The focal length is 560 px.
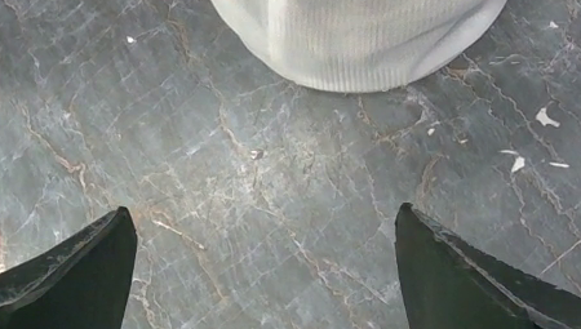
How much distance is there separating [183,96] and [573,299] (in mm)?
251

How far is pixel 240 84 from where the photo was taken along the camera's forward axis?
0.993 ft

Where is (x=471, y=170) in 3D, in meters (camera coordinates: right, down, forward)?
(0.085, 0.003, 0.267)

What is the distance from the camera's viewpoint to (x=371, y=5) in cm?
24.5

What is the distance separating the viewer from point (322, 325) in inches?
10.63

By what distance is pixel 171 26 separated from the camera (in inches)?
12.58

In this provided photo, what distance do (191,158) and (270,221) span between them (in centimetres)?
5.7

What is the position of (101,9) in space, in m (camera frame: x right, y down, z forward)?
(-0.115, -0.094, 0.334)

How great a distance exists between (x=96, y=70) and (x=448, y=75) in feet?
0.655

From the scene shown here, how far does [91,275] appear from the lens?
11.1 centimetres

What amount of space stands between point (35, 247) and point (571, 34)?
30.3 cm

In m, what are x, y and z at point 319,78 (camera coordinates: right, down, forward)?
(0.014, -0.043, 0.274)

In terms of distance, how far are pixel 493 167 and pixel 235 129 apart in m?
0.131

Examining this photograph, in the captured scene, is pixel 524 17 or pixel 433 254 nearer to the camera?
pixel 433 254

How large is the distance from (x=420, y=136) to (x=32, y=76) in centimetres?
23.4

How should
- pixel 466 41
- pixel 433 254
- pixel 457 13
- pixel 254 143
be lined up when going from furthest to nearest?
pixel 254 143
pixel 466 41
pixel 457 13
pixel 433 254

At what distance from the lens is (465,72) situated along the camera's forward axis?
276mm

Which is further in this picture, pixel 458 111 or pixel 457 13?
pixel 458 111

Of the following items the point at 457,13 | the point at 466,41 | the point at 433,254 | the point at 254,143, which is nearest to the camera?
the point at 433,254

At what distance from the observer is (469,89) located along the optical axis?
10.78 inches

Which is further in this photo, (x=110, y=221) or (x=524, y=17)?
(x=524, y=17)

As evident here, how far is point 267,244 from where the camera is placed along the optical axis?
0.929 ft

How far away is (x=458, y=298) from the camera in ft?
0.334
